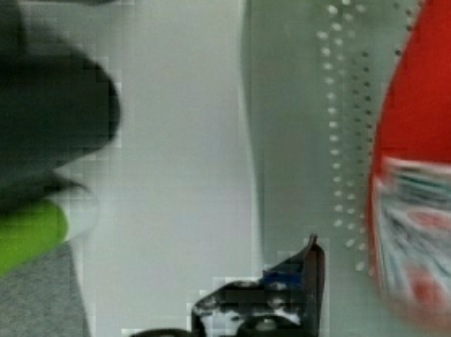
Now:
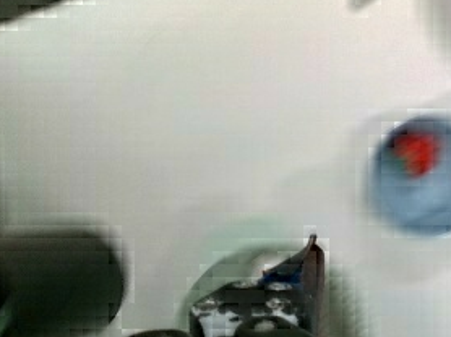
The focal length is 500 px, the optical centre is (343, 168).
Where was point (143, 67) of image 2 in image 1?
out of view
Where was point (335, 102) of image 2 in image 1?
out of view
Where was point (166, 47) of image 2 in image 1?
out of view
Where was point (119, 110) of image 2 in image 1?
out of view
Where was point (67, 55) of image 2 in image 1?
out of view
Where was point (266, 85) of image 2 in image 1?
out of view
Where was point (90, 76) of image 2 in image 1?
out of view
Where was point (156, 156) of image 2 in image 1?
out of view
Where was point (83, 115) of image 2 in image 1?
out of view
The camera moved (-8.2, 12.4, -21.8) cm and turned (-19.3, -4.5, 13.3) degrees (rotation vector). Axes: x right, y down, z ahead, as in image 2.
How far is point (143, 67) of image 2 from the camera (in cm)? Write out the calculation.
Same point in image 1: out of view, so can't triangulate
Estimated depth ≈ 44.8 cm
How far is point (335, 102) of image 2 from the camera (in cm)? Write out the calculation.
Same point in image 1: out of view, so can't triangulate
Estimated depth ≈ 47.3 cm
